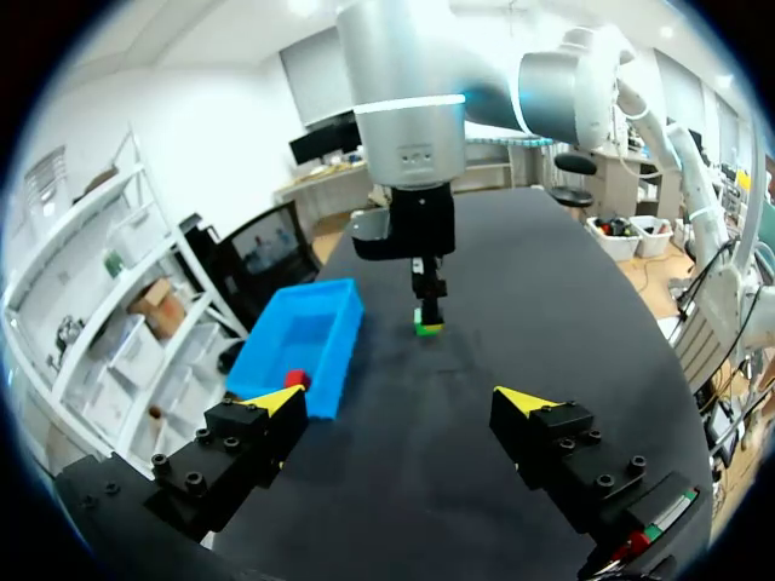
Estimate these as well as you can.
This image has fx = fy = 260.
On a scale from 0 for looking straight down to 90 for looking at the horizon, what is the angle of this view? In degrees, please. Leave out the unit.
54
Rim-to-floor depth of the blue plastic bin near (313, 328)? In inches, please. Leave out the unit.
3
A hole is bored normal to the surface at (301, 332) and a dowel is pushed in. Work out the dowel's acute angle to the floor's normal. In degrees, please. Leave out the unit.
2
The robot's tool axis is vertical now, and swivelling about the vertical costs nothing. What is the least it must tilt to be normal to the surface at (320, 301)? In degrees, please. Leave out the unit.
87
